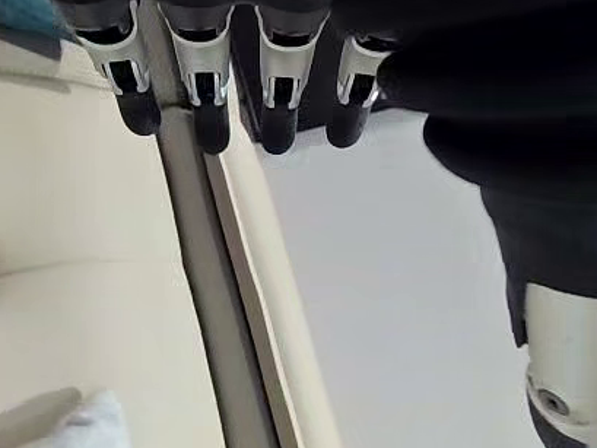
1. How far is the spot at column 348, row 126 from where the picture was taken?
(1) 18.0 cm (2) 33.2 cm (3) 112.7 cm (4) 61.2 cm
(1) 18.0 cm
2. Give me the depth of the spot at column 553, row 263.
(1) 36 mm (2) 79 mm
(2) 79 mm
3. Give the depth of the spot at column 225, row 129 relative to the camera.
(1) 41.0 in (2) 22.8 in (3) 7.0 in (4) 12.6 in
(3) 7.0 in
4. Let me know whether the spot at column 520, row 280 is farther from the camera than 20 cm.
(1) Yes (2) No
(2) No
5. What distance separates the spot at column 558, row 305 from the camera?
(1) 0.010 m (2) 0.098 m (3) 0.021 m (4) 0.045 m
(2) 0.098 m
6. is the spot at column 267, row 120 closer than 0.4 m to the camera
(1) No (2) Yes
(2) Yes
